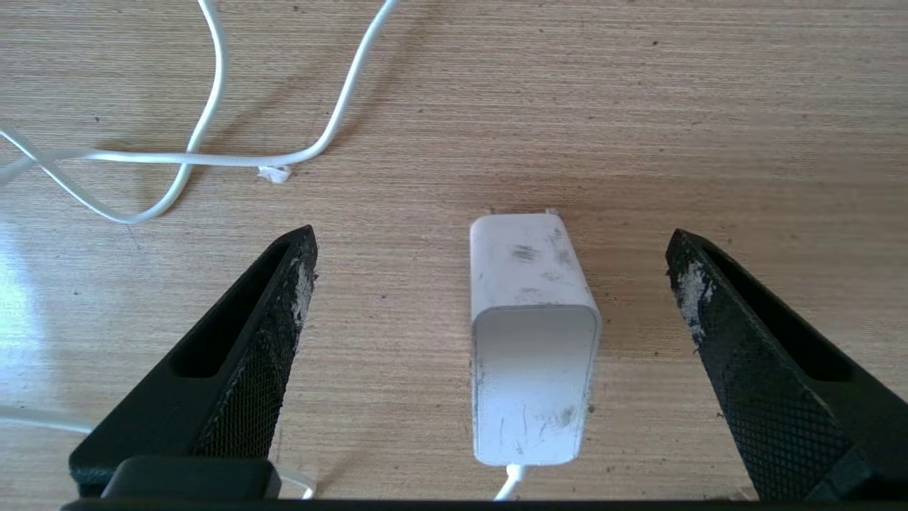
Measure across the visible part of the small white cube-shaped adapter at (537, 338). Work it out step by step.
Real size ≈ 2.9 cm
Endpoints: (473, 340), (598, 338)
Size in the image = √((598 - 473)² + (340 - 338)²) = 125 px
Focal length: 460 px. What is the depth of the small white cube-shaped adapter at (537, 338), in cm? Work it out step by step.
Depth = focal length · real size / size in the image = 460 · 2.9 / 125 = 10.7 cm
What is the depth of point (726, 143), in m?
0.146
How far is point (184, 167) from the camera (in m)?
0.143
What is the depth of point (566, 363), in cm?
10.7
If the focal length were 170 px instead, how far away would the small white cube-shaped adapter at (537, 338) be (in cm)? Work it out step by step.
Depth = focal length · real size / size in the image = 170 · 2.9 / 125 = 3.9 cm
